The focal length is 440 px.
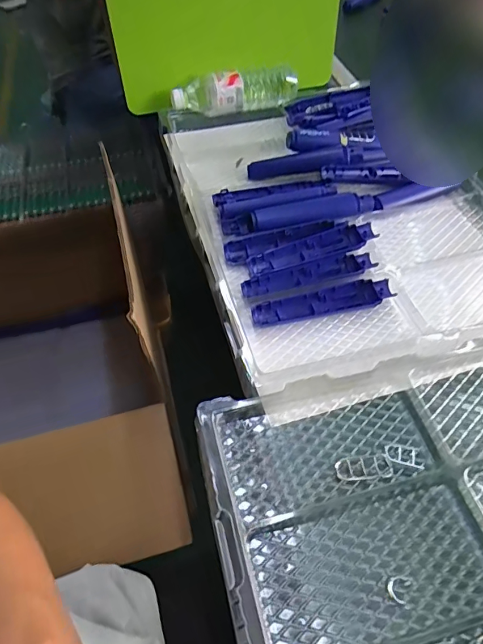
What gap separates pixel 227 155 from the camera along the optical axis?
72.8cm

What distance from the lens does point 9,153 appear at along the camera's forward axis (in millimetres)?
1170

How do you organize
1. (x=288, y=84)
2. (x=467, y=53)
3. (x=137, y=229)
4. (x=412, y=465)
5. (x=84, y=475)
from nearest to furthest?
(x=412, y=465) → (x=84, y=475) → (x=288, y=84) → (x=137, y=229) → (x=467, y=53)

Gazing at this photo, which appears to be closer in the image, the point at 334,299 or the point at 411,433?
the point at 411,433

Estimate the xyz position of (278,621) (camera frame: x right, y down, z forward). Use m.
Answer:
(0.028, 0.231, 0.343)

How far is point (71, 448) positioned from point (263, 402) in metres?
0.296

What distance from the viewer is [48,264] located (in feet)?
2.484

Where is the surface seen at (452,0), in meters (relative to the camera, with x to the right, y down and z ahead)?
(0.580, -0.884, 1.221)

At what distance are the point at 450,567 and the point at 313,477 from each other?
129 millimetres

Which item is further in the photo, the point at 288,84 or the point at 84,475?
the point at 288,84

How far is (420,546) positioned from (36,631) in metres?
0.294

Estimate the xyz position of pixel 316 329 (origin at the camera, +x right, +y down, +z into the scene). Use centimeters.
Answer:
(8.7, 0.9, 51.3)

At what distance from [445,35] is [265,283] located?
1.173 meters

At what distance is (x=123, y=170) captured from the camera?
123.6cm

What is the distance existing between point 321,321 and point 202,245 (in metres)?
0.181

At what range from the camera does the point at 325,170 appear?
0.647 meters

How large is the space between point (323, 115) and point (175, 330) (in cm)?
73.0

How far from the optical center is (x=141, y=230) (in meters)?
1.027

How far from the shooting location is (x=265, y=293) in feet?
1.725

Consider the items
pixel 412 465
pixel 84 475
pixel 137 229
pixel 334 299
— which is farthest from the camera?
pixel 137 229

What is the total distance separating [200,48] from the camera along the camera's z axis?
0.895 metres

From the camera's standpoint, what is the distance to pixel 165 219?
102.7 centimetres

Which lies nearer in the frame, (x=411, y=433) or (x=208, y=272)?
(x=411, y=433)
